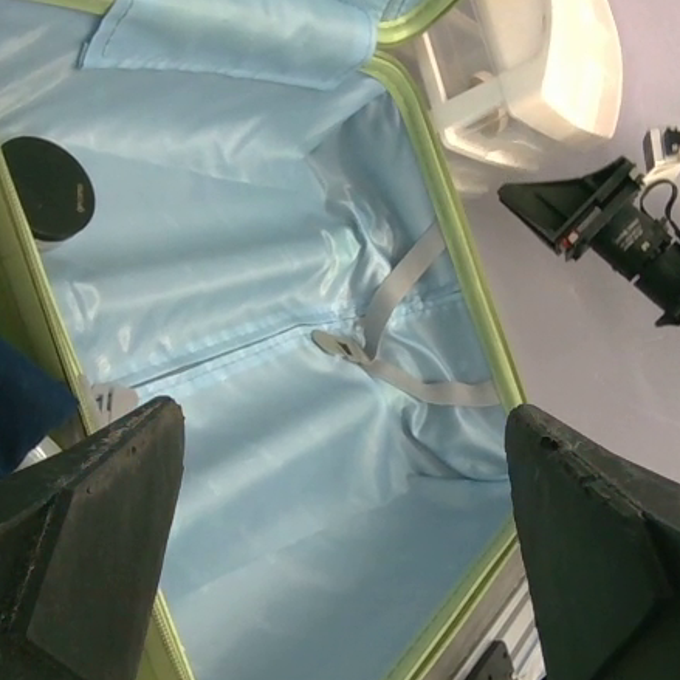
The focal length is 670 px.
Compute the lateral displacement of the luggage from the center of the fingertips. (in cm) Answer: 8.0 cm to the left.
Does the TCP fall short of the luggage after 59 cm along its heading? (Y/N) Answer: N
